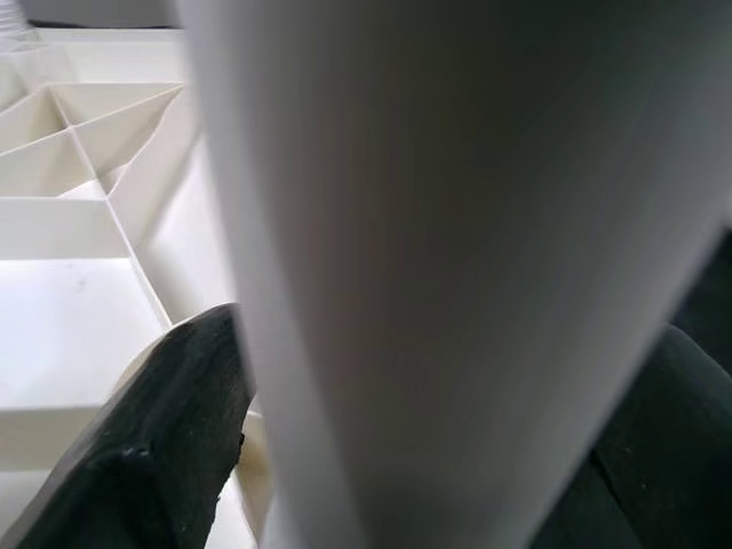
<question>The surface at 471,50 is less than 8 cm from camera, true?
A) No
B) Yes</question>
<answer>B</answer>
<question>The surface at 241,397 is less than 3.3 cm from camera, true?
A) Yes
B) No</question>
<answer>B</answer>
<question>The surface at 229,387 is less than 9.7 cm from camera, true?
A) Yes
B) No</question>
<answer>A</answer>
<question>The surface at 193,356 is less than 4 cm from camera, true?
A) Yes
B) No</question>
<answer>B</answer>
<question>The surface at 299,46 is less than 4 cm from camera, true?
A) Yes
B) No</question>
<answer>B</answer>
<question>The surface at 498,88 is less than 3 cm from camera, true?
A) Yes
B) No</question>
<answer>B</answer>
